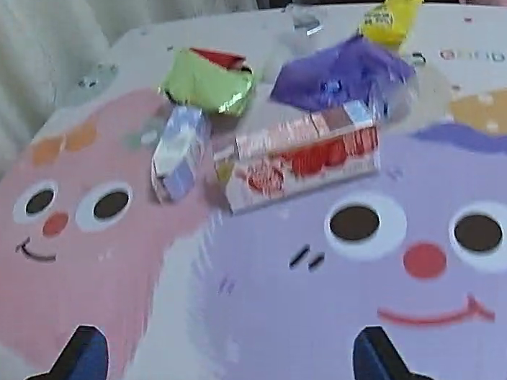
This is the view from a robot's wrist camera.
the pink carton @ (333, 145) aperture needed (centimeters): 6
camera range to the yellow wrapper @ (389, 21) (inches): 20
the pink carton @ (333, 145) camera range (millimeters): 355
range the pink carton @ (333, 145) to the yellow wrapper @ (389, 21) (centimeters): 26
